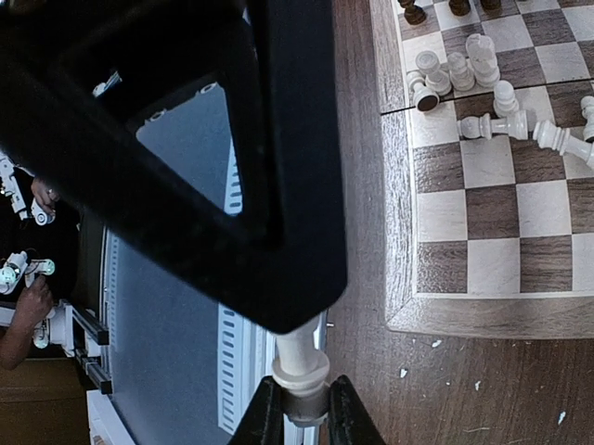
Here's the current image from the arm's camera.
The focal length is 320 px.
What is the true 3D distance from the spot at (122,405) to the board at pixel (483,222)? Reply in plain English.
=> A string stretched from the spot at (122,405) to the board at pixel (483,222) would measure 66.8cm.
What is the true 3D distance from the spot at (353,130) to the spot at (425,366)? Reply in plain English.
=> A string stretched from the spot at (353,130) to the spot at (425,366) would measure 18.7cm.
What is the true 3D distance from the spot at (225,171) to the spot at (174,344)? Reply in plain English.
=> A string stretched from the spot at (225,171) to the spot at (174,344) would measure 23.0cm.
